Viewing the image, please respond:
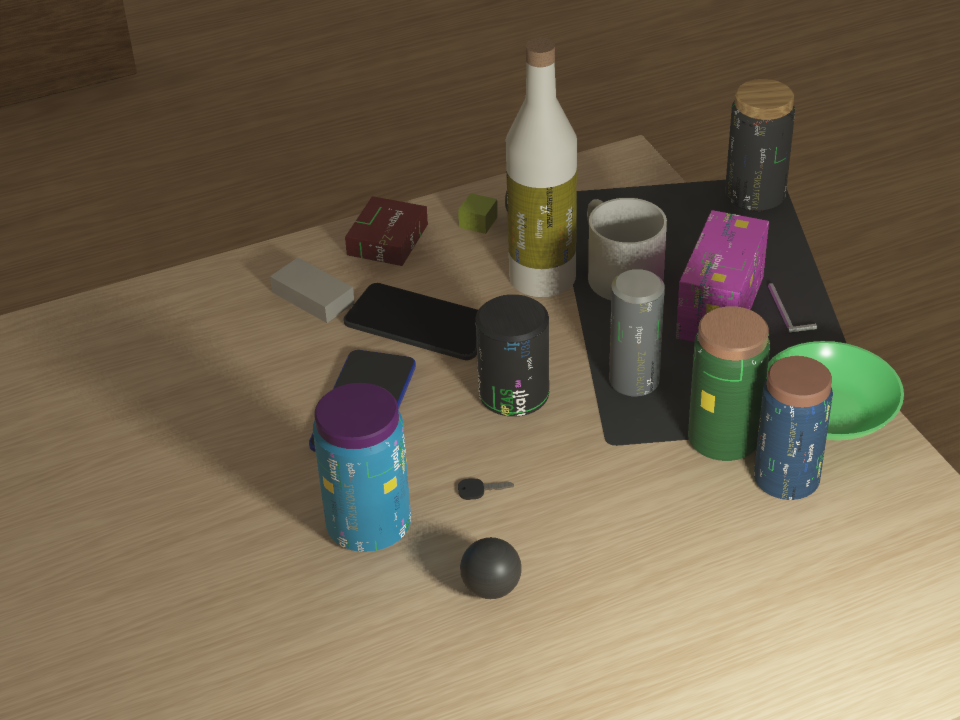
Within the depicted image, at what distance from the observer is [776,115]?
1.879 meters

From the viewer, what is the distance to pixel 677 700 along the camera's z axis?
1444mm

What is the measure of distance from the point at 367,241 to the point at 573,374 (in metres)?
0.309

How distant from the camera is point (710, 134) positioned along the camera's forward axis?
3.465 metres

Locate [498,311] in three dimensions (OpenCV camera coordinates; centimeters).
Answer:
(1.9, -4.9, 167.6)

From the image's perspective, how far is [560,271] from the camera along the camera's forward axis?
1.846 m

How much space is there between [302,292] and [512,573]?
0.489 m

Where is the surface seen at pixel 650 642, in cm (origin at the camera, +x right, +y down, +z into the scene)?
(15.3, 25.4, 149.3)

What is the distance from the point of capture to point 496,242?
194.2 cm

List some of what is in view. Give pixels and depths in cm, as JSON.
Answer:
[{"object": "bottle", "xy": [541, 183], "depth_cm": 176.0}, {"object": "can", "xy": [636, 332], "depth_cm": 167.2}]

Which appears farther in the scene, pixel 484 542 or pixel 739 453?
pixel 739 453

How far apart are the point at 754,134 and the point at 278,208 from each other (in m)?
1.595

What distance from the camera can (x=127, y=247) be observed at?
10.622ft

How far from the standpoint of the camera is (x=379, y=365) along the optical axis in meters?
1.774

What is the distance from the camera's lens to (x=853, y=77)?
3.612 meters

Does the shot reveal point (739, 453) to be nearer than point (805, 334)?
Yes

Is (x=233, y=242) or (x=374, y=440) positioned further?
(x=233, y=242)

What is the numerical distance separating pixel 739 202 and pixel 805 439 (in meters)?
0.484
